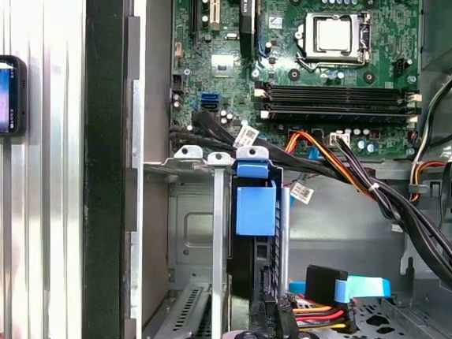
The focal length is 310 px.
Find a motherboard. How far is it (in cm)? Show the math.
Location: (325, 68)
Endpoints: (173, 80), (416, 80)
Span in pixels = 416 - 173 = 243 px
Actual span ≈ 24.1 cm
Depth = focal length · actual span / span in pixels = 310 · 24.1 / 243 = 30.7 cm
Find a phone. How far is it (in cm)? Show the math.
Location: (13, 67)
Endpoints: (13, 56), (13, 135)
Span in pixels = 135 - 56 = 79 px
Actual span ≈ 7.8 cm
Depth = focal length · actual span / span in pixels = 310 · 7.8 / 79 = 30.6 cm
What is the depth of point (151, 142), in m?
0.234
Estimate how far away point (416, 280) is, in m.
0.312
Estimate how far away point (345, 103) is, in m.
0.300
